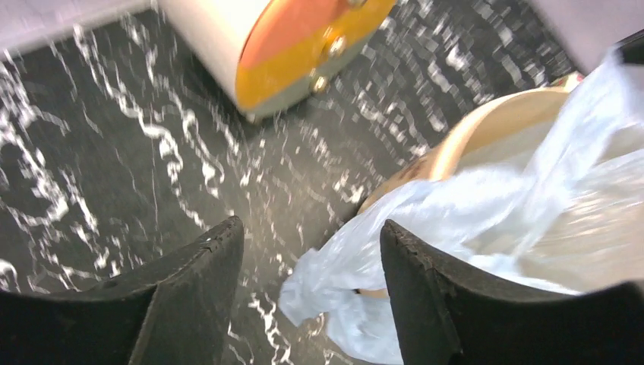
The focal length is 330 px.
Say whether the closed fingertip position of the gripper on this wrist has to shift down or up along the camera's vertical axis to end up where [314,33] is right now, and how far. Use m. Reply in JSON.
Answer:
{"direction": "up", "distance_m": 0.158}

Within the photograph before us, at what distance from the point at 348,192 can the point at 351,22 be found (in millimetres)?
215

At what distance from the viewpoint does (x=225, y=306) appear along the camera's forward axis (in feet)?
0.395

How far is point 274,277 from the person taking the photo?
16.21 inches

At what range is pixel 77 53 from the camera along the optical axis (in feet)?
1.380

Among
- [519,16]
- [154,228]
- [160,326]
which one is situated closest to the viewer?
[160,326]

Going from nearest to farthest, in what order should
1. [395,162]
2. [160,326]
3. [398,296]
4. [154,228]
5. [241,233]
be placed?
[160,326] → [398,296] → [241,233] → [154,228] → [395,162]

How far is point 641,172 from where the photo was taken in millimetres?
252

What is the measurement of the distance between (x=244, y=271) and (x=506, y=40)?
594 mm

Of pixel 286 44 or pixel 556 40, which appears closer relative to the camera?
pixel 286 44

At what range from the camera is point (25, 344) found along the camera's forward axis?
42 millimetres

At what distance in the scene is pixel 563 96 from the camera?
260mm

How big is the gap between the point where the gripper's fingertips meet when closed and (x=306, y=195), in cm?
29.5

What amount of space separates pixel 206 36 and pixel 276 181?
0.200 metres

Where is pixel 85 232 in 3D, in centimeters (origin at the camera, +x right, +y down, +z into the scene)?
(-26.9, 5.4, 37.8)

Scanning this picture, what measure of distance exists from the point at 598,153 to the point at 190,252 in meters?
0.290

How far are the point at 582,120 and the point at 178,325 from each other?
0.975 feet

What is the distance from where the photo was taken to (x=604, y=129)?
242 mm

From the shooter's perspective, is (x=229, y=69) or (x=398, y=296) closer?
(x=398, y=296)

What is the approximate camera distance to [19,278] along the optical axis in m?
0.355

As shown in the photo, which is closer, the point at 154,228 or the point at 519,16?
the point at 154,228

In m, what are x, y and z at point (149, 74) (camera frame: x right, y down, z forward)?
(-0.223, -0.149, 0.435)

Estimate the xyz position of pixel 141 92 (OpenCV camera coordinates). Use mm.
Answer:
(-229, -122, 427)

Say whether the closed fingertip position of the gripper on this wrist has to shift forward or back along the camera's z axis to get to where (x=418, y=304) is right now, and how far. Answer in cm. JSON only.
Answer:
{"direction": "back", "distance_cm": 5.5}

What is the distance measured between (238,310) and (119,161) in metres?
0.235

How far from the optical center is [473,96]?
54.1 cm

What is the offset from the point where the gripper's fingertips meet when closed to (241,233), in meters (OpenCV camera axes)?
(-0.032, 0.004, 0.002)
